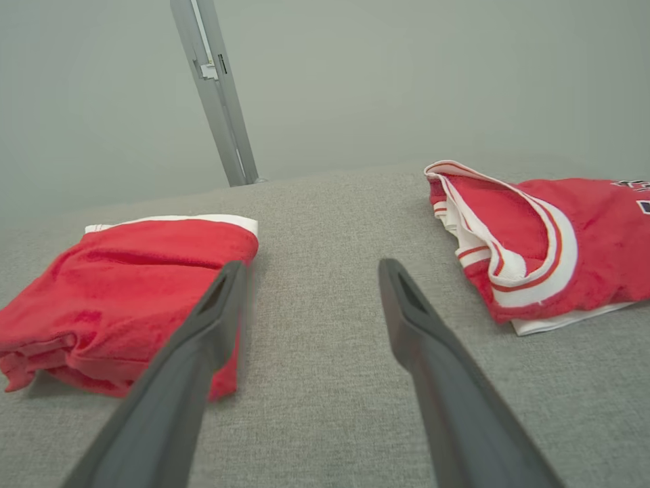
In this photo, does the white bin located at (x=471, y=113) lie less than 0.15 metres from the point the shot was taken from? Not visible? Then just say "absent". absent
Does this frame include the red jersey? Yes
